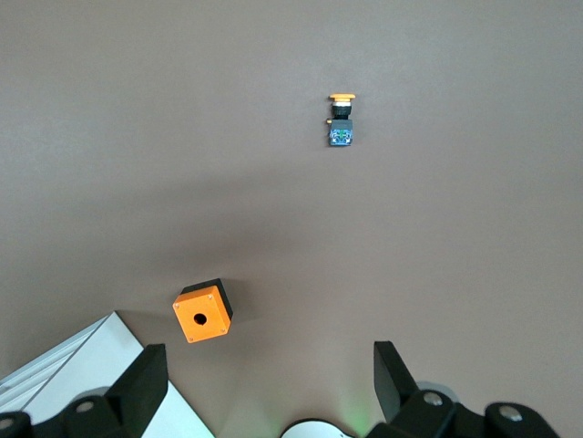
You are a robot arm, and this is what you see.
viewer distance to point (197,51): 54 cm
depth gap point (189,391) vs point (360,157): 12 cm
point (78,315)–point (548,338) distance: 89 cm
point (360,157) ↔ point (490,401) distance: 56 cm
point (548,338) depth value: 66 cm
point (78,315) depth: 66 cm
